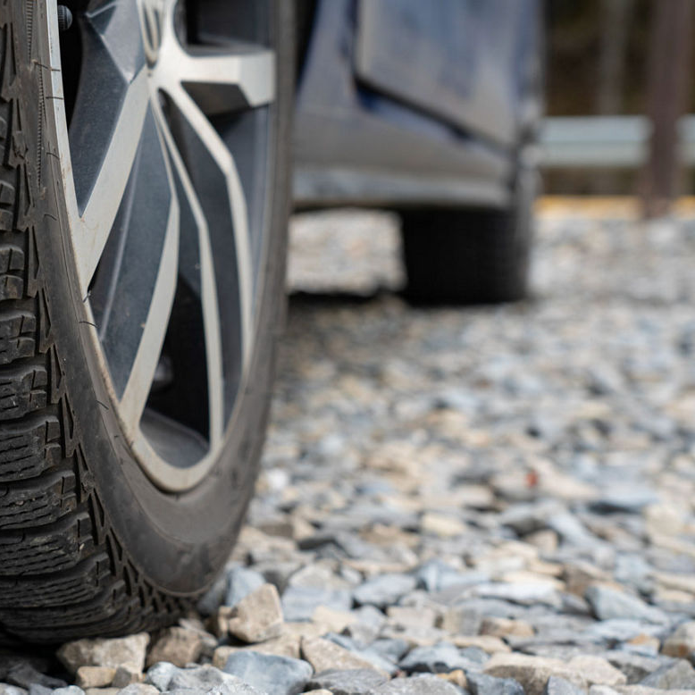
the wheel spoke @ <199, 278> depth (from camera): 81.7 cm.
